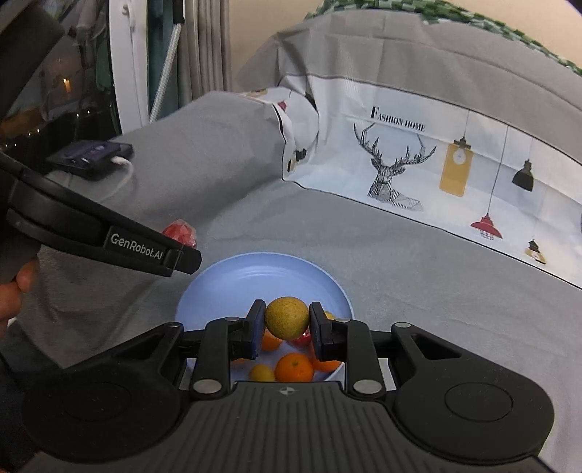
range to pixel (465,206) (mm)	500
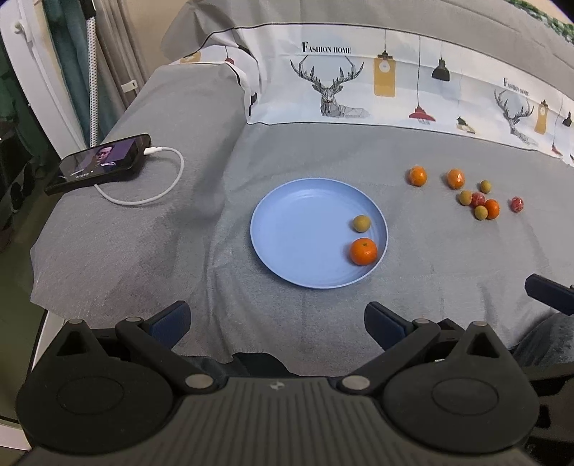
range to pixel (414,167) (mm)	458
